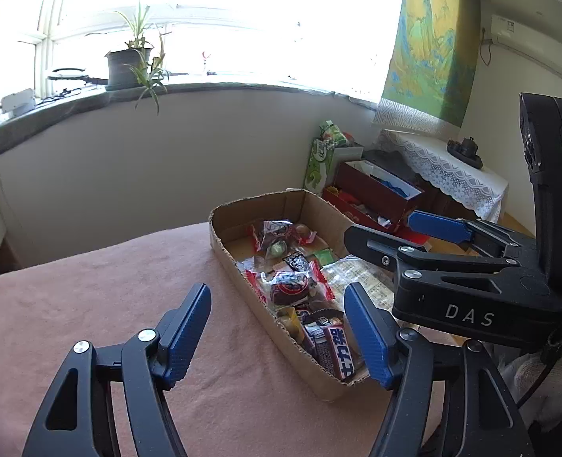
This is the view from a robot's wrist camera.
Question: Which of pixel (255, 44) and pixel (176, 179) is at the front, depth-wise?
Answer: pixel (176, 179)

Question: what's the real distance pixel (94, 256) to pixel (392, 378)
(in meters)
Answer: roughly 0.376 m

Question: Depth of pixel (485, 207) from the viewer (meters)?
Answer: roughly 0.744 m

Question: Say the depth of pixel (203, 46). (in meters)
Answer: roughly 1.048 m

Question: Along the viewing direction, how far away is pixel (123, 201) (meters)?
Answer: roughly 0.632 m

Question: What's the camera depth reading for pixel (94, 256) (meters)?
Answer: roughly 0.278 m

